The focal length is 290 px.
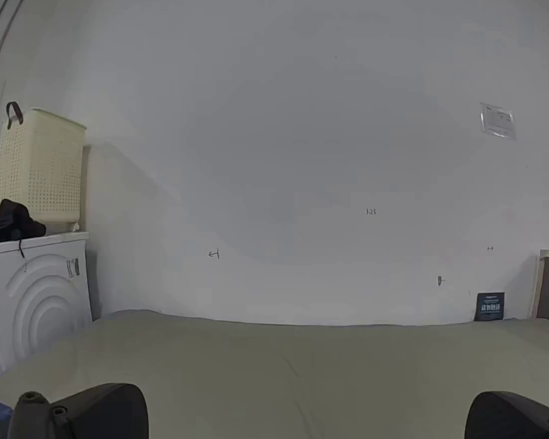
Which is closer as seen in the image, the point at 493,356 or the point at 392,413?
the point at 392,413

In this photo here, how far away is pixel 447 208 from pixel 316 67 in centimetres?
85.0

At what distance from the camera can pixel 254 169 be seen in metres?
1.176

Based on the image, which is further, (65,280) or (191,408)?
(65,280)

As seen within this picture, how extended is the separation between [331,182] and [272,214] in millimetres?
276

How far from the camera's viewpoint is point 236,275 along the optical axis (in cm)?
117.5

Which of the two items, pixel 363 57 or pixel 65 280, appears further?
pixel 363 57

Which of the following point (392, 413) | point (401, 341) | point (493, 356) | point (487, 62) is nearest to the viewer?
point (392, 413)

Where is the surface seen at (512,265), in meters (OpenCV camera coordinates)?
(1.153, 0.189, 1.045)

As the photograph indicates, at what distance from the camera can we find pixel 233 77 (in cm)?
119.4

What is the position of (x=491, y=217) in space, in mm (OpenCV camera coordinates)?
(1000, -42, 1066)

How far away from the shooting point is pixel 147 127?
4.041ft

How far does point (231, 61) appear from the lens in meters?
1.197

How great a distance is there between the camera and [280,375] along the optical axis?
0.663 m

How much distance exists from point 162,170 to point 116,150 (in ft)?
0.967

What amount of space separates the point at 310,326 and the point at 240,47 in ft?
4.202

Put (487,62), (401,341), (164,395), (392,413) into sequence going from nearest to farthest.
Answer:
(392,413) < (164,395) < (401,341) < (487,62)

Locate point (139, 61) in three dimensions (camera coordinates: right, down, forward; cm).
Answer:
(-70.6, -82.6, 125.0)

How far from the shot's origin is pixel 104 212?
1.248 meters

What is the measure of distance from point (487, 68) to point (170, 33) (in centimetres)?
162.2

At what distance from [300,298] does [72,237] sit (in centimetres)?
101.6

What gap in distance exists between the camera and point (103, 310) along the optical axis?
124.3 centimetres

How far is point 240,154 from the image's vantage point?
1.184 meters
